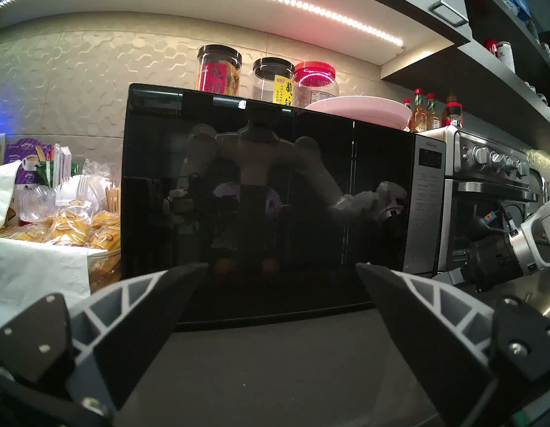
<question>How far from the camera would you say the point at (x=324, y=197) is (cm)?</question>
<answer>Roughly 33.6cm from the viewpoint.</answer>
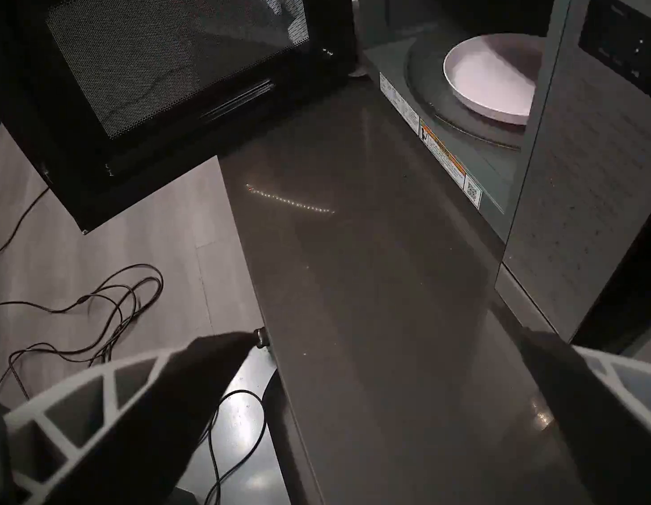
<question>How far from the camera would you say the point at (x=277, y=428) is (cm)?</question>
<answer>Roughly 112.3cm from the viewpoint.</answer>
